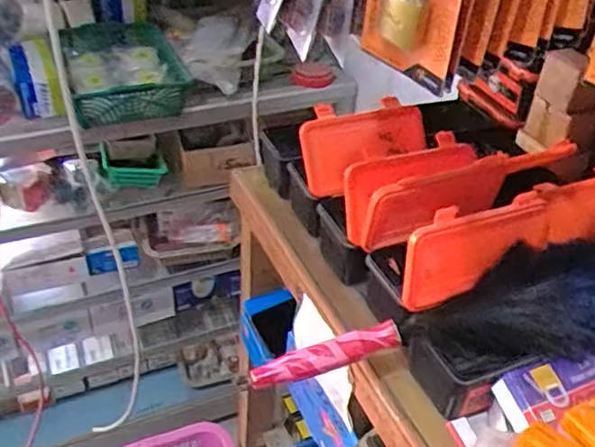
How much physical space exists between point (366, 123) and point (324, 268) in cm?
15.9

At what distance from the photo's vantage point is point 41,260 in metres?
1.38

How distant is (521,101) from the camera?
0.77 metres

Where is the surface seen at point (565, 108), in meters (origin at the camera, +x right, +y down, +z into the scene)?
(0.296, -0.127, 0.686)

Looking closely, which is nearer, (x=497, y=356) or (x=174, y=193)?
(x=497, y=356)

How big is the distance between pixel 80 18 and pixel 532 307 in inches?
42.77

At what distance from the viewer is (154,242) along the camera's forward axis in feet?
4.89

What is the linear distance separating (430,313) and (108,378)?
1362 millimetres

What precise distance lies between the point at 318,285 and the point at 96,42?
0.86 meters

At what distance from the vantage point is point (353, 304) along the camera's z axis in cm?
62.5

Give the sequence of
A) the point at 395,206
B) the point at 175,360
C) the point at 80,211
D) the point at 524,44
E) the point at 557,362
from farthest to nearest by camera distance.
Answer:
the point at 175,360
the point at 80,211
the point at 395,206
the point at 557,362
the point at 524,44

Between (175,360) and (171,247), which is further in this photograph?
(175,360)

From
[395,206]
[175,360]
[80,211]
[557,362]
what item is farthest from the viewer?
[175,360]

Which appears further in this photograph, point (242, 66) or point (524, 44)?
point (242, 66)

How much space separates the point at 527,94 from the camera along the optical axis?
75.9 cm

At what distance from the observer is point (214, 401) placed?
1.70 m

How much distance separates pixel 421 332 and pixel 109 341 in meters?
1.36

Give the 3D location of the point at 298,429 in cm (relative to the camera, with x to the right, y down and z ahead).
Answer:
(0.2, 35.5, 106.9)

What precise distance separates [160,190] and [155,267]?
0.21m

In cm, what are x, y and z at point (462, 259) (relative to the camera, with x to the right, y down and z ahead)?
(13.9, 3.0, 52.0)

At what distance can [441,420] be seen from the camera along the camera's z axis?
0.52 metres

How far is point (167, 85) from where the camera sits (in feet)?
3.59

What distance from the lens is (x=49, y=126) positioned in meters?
1.12
